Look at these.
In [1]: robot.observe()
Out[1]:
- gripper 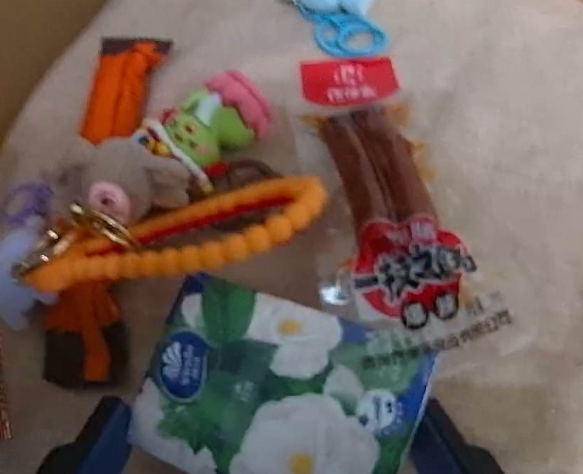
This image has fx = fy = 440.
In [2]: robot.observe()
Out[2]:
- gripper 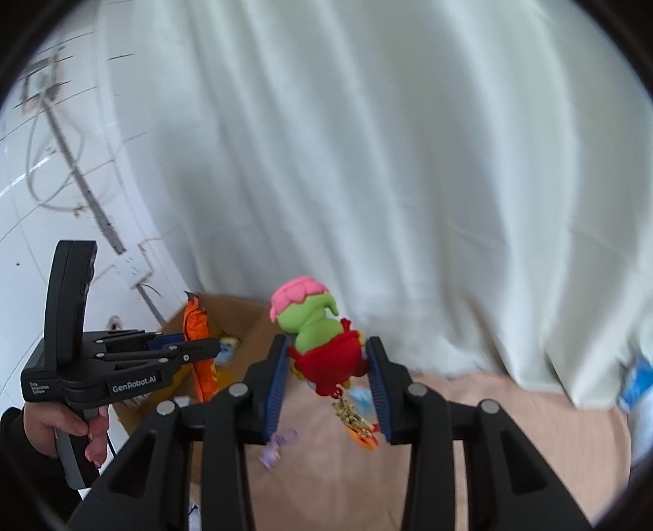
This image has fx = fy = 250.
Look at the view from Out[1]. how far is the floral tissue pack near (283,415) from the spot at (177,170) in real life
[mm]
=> 84
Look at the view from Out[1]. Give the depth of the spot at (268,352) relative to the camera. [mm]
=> 100
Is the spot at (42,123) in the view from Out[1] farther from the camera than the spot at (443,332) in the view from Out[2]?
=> no
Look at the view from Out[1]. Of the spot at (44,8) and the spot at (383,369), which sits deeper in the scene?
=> spot at (44,8)
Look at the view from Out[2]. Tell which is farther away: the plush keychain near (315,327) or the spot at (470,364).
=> spot at (470,364)
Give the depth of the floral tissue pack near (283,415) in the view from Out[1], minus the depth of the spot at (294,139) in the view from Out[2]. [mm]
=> -180
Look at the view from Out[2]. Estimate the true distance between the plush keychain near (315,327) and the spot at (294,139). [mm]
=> 249
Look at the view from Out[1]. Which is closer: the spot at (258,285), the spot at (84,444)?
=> spot at (84,444)
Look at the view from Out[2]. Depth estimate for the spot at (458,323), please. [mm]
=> 366
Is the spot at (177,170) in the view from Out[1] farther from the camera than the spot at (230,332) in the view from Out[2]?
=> no
